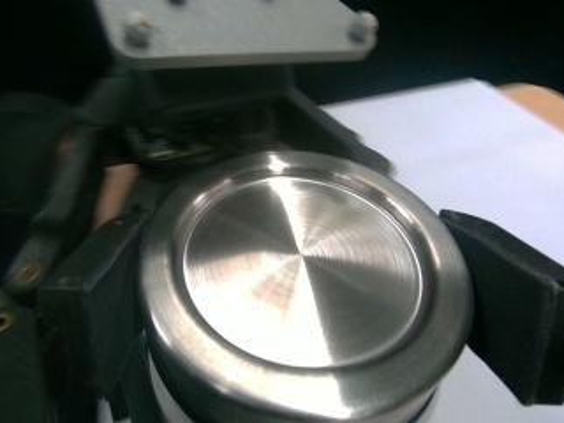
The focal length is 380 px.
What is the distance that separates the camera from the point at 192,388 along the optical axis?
6.2 cm

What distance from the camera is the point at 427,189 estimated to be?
0.381 meters

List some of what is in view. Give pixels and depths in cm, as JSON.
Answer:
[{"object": "round brushed-steel lid", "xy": [304, 268], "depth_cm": 7.6}]

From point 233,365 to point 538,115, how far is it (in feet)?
1.827

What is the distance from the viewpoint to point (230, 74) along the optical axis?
0.095 m

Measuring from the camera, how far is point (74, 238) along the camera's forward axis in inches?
4.36

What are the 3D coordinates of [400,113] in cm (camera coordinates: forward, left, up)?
(47.8, -14.5, 12.0)

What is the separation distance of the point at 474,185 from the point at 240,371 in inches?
14.99

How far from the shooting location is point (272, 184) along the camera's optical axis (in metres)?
0.089

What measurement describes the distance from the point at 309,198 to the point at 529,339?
4.9 centimetres

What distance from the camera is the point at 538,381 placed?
0.234 ft

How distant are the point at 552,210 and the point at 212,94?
0.374 meters

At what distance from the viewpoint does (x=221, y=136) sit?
124 millimetres

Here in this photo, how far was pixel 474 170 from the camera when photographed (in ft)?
1.317

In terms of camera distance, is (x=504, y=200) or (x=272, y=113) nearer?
(x=272, y=113)

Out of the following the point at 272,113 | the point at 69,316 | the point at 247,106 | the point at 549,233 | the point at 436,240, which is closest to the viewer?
the point at 69,316

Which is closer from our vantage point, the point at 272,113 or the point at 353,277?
the point at 353,277

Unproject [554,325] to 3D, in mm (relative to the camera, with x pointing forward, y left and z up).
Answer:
(68, -46, -19)
